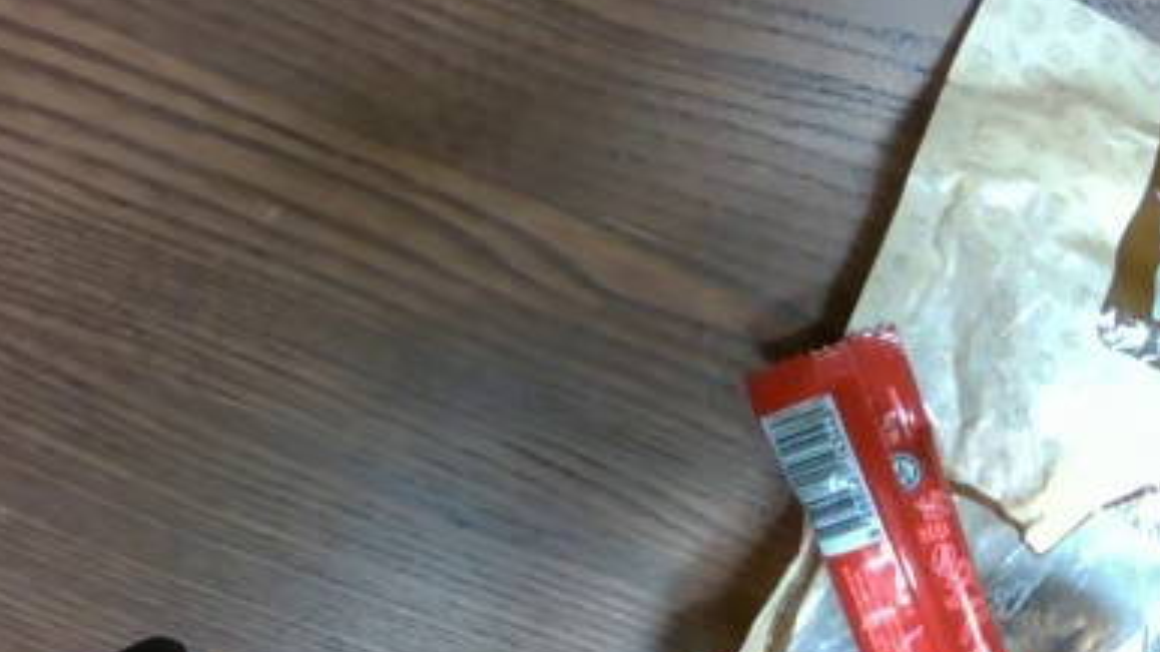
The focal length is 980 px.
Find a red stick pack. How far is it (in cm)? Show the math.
Pixel: (839, 407)
Endpoints: (863, 651), (984, 604)
Size in the image = √((984 − 863)² + (651 − 604)²) = 130 px
True size ≈ 2.7 cm
Depth = focal length × true size / size in the image = 980 × 2.7 / 130 = 20.4 cm
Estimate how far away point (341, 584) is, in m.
0.24
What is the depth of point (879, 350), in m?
0.20
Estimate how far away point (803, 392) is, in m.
0.20
